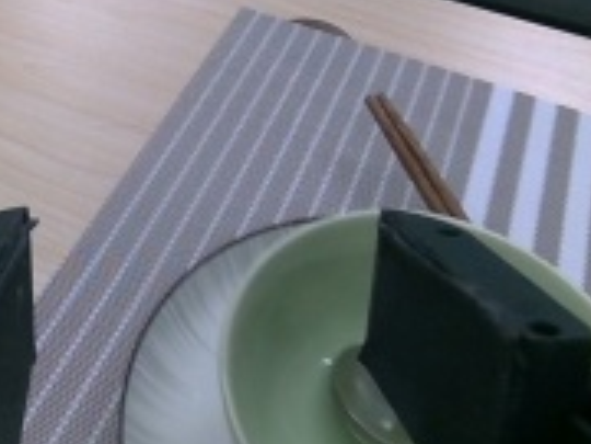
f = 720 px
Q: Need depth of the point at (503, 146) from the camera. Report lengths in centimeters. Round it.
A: Maybe 39cm.
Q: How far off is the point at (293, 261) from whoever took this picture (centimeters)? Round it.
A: Estimated at 24cm.
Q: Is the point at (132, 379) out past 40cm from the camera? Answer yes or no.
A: no
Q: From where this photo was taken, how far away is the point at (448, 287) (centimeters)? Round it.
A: Close to 9cm.
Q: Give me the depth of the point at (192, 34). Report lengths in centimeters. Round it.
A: Roughly 41cm from the viewpoint.
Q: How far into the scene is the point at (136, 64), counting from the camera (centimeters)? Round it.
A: The depth is 39cm.
